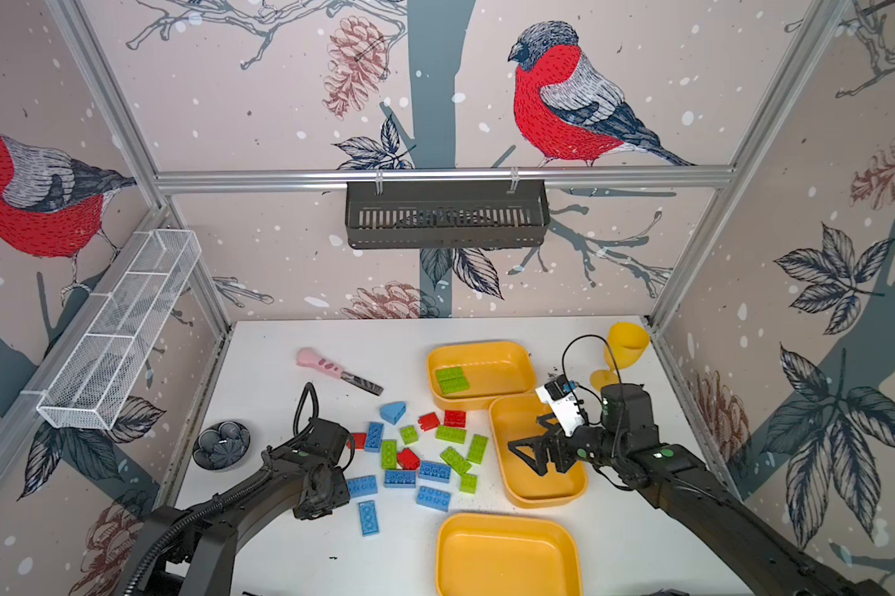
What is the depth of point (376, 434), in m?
0.998
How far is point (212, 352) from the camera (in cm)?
125.4
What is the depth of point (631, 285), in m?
1.220
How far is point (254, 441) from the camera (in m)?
1.008
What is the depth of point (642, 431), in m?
0.641
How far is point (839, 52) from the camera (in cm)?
74.0
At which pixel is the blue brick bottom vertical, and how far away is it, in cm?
(368, 513), 89.9 cm
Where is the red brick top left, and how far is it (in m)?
(430, 422), 1.049 m
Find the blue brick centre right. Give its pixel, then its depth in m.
(429, 471), 0.949 m
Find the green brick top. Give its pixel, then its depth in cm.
(459, 436), 100.7 cm
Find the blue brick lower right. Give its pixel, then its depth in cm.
(429, 497), 91.0 cm
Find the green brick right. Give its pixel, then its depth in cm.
(479, 444), 100.2 cm
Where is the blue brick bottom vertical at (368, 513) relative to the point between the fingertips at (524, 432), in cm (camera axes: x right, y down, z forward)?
-29.0, 17.0, 7.6
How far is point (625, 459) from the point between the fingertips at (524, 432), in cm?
21.5
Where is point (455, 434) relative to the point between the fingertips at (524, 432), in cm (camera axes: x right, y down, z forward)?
-10.8, 3.3, 19.3
